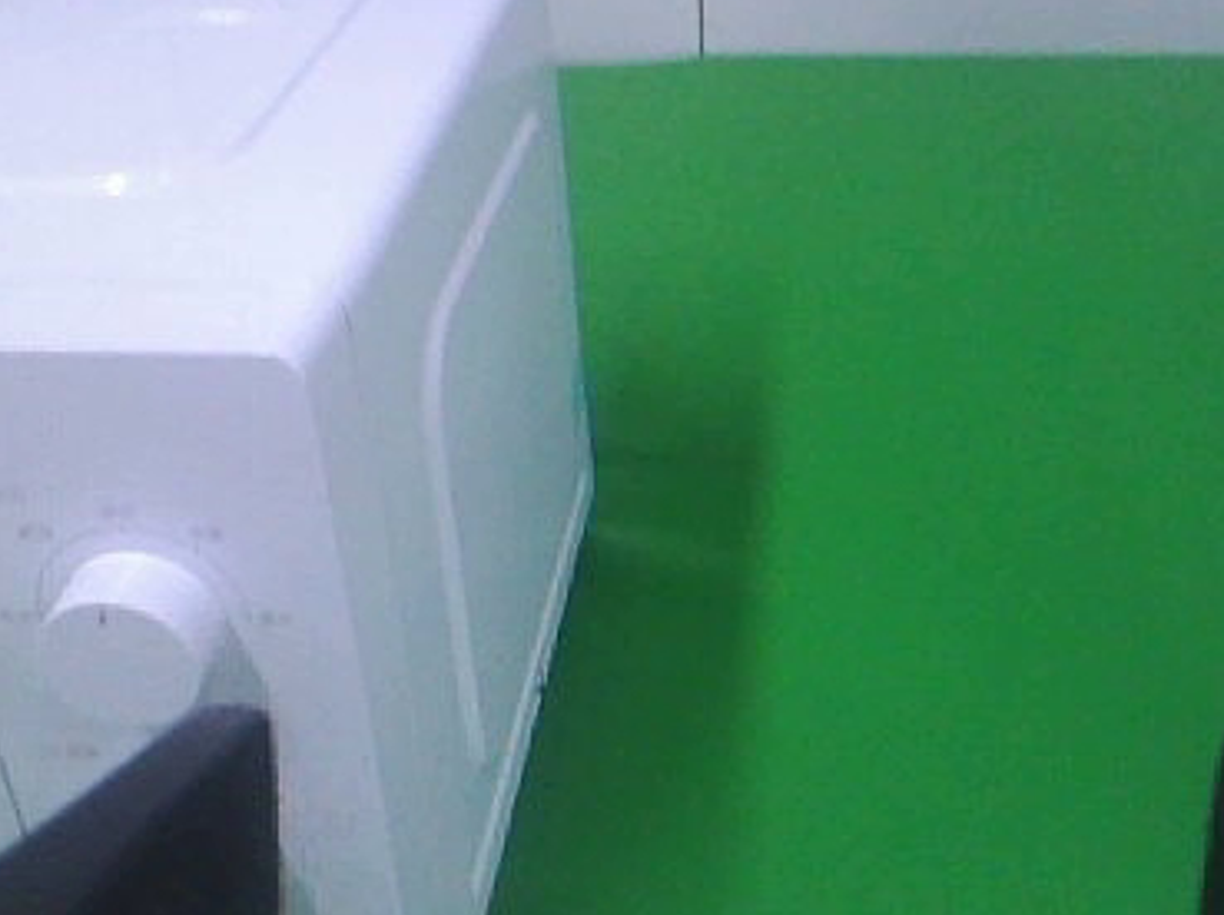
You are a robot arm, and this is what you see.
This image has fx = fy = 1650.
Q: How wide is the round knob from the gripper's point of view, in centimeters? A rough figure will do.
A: 4 centimetres
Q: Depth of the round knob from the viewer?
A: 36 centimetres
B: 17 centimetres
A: A: 36 centimetres
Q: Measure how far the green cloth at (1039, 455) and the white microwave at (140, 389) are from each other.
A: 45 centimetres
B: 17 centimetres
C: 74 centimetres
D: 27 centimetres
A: A: 45 centimetres
